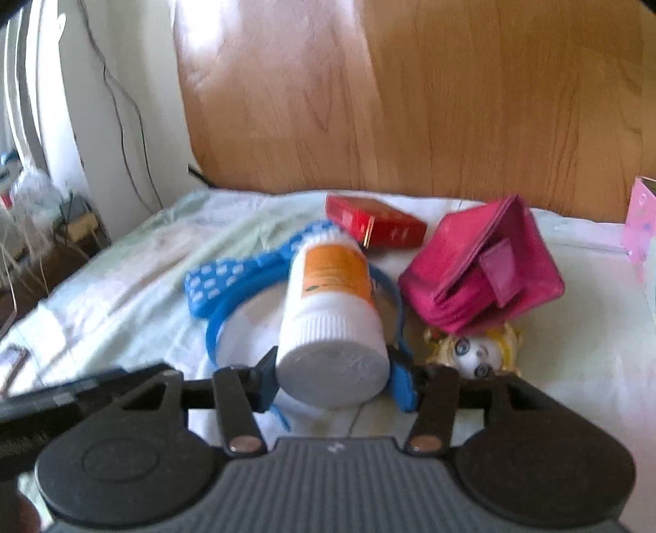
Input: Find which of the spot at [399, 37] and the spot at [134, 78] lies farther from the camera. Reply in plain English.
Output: That would be the spot at [134, 78].
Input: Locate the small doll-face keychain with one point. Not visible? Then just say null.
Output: [476, 355]
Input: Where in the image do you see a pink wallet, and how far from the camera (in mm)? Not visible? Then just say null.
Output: [480, 279], 122 mm
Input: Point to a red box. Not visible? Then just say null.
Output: [375, 224]
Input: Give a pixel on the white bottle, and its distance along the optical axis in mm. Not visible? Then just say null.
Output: [332, 328], 112 mm
